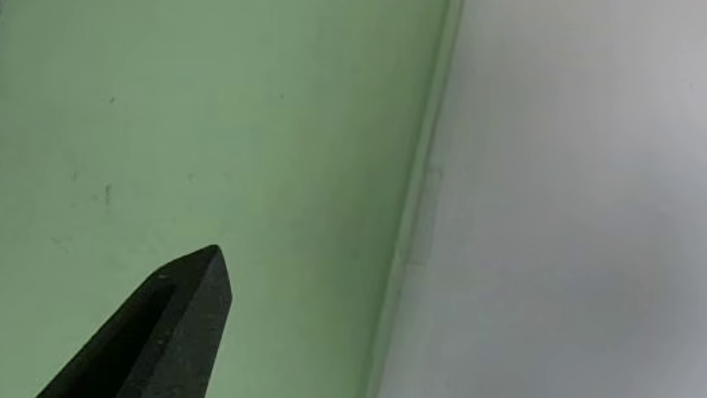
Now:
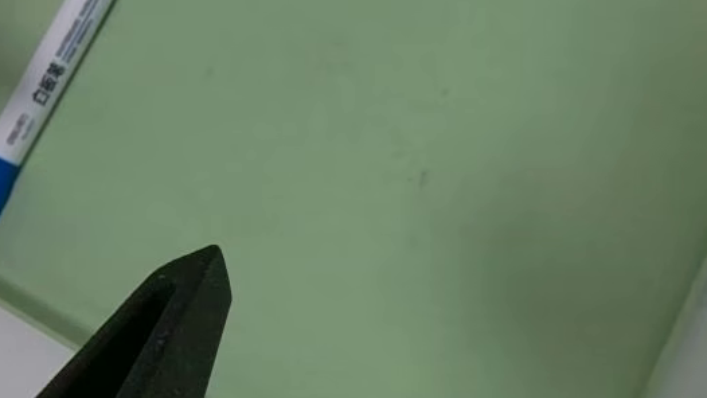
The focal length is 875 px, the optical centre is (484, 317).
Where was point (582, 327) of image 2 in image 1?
[297, 312]
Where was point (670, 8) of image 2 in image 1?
out of view
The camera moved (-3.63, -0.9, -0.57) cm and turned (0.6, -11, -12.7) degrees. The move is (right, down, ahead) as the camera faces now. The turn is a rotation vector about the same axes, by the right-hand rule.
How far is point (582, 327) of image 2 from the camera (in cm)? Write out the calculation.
Match in image 1: (297, 312)
Lens distortion: small
With the camera's turn undone = (297, 312) rotated by (-0.6, 11, 12.7) degrees = (471, 299)
Parallax in x = 471 - 582 = -111 px
Pixels from centre = 471 - 484 = -13 px
Depth = (focal length * move right - pixels from centre * move ahead) / parallax = (875 * (-3.63) - (-13) * (-0.57)) / (-111) = (-3176.25 - 7.41) / (-111) = -3183.66 / (-111) = 28.7 cm
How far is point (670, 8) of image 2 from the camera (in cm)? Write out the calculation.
Match in image 1: out of view, so can't triangulate
Estimated depth ~ 29.9 cm
